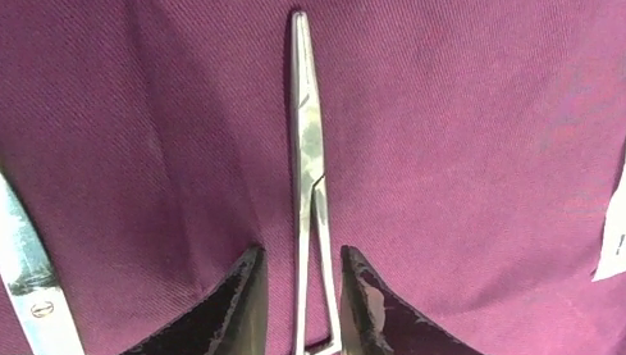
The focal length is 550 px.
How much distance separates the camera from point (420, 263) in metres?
0.185

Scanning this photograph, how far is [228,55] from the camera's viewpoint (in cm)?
11.4

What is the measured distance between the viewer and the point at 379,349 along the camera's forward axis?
0.081 meters

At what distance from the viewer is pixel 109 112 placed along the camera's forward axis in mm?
108

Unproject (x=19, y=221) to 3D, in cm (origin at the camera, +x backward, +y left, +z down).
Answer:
(-11.0, 5.9, 0.9)

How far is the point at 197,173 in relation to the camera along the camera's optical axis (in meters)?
0.125

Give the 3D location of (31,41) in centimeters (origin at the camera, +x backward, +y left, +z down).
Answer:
(-9.5, 4.9, -2.3)

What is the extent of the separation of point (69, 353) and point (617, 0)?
0.592 ft

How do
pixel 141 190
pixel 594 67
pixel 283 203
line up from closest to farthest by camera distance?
pixel 141 190
pixel 283 203
pixel 594 67

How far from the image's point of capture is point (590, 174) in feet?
0.689

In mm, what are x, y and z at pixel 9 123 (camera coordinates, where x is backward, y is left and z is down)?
(-100, 55, -10)

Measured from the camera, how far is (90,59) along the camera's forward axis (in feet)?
0.333

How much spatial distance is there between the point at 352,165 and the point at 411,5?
43mm

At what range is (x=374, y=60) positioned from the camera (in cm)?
13.3

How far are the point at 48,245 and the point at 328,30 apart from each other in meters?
0.076

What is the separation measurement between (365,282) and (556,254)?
0.145 metres

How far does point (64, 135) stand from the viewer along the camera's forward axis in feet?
0.348

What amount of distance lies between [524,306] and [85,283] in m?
0.186

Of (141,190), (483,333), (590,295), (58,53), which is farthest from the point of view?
(590,295)

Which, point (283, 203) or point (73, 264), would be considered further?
point (283, 203)

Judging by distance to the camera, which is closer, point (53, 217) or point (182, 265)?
point (53, 217)

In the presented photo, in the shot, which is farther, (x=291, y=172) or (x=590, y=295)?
(x=590, y=295)

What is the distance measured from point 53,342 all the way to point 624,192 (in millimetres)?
214
